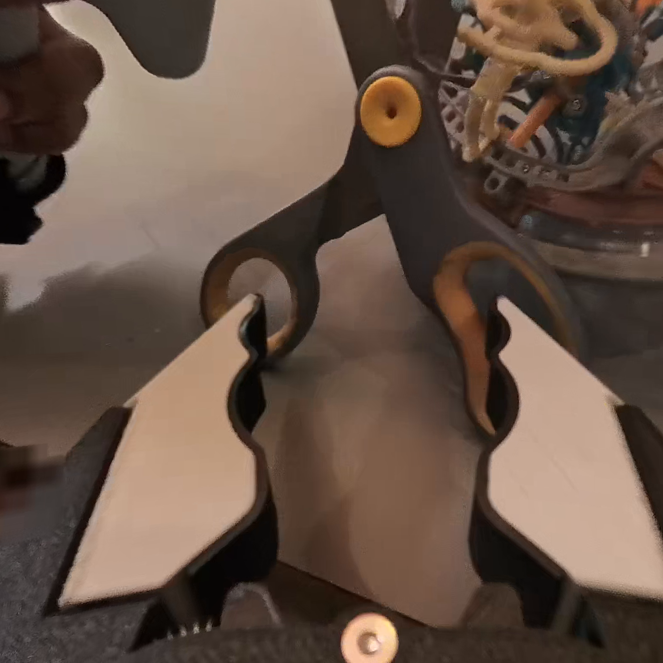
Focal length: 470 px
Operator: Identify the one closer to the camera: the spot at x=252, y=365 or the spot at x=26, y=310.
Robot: The spot at x=252, y=365
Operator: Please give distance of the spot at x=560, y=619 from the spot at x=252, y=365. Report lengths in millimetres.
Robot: 72 mm
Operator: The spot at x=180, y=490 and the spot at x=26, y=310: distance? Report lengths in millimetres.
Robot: 181 mm
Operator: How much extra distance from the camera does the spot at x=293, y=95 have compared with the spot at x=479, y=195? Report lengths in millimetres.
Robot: 186 mm
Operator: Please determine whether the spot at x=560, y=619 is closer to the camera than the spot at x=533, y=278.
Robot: Yes
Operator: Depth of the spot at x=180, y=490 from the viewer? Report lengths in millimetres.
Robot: 77 mm
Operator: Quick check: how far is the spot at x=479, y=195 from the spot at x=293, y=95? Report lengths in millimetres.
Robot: 229 mm
